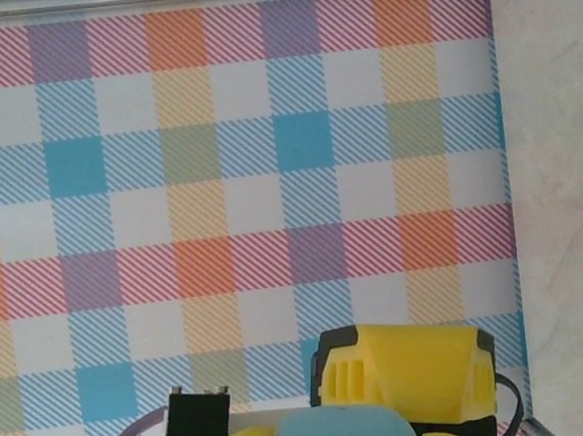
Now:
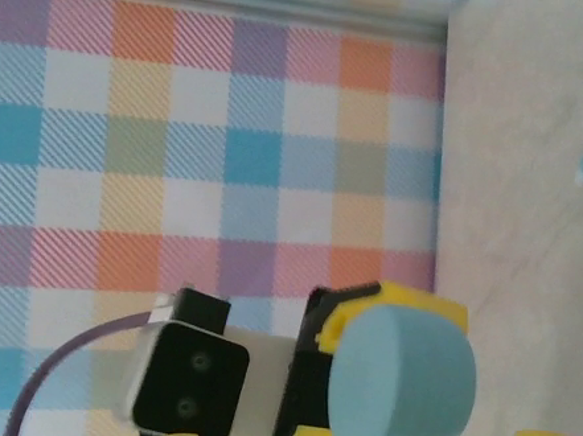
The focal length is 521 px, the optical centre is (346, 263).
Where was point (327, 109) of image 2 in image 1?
[369, 73]
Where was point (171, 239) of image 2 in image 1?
[240, 238]
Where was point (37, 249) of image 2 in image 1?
[123, 269]
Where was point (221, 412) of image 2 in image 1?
out of view
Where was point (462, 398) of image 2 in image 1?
moved
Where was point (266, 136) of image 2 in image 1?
[312, 116]
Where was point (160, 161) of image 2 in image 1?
[215, 164]
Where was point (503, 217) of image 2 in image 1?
[573, 156]
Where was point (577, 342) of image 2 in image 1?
out of view
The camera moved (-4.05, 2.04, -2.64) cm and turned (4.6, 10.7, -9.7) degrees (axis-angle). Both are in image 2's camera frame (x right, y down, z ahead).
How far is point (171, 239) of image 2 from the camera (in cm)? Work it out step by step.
Same point in image 1: (240, 238)
Lens distortion: small
Without the rotation = (240, 238) rotated by (-4.6, -10.7, 9.7) degrees = (137, 253)
Parallax in x = 137 - 171 = -34 px
Pixels from centre = 137 - 346 = -209 px
Depth = (focal length × move right - pixels from centre × move ahead) / parallax = (521 × (-4.05) - (-209) × (-2.64)) / (-34) = (-2110.05 - 551.76) / (-34) = -2661.81 / (-34) = 78.3 cm
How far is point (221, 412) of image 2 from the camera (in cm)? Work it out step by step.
Same point in image 1: out of view, so can't triangulate
Depth by eye ≈ 20.6 cm
